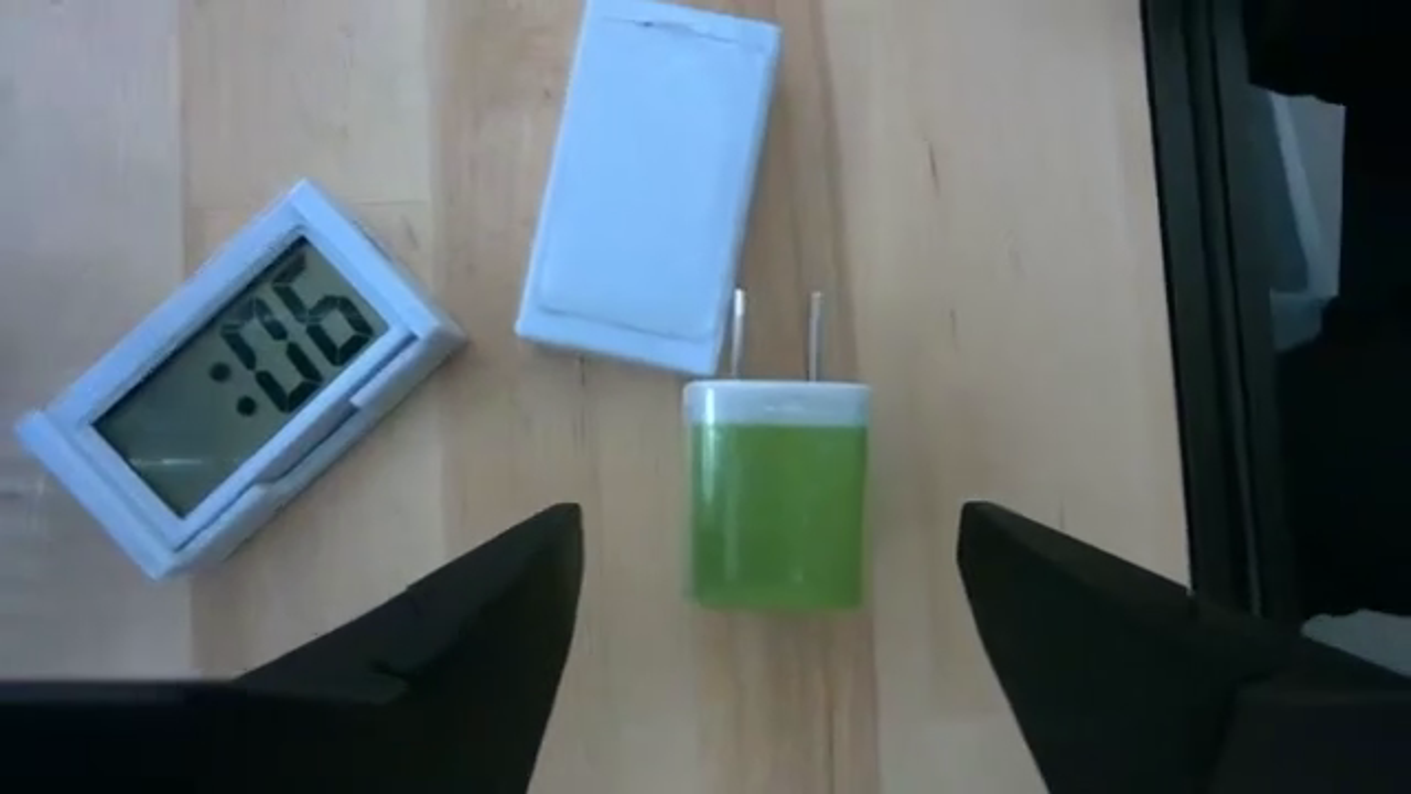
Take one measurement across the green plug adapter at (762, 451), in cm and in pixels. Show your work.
Physical size: about 2.6 cm
Opposite edges: (691, 451), (867, 451)
Size in the image = 867 - 691 = 176 px
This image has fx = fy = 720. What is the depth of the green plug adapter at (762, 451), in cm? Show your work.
Depth = focal length * physical size / size in the image = 720 * 2.6 / 176 = 10.6 cm
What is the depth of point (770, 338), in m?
0.132
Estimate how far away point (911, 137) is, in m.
0.135
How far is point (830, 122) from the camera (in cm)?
13.4
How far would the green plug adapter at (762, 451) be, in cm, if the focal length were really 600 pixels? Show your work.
Depth = focal length * physical size / size in the image = 600 * 2.6 / 176 = 8.9 cm
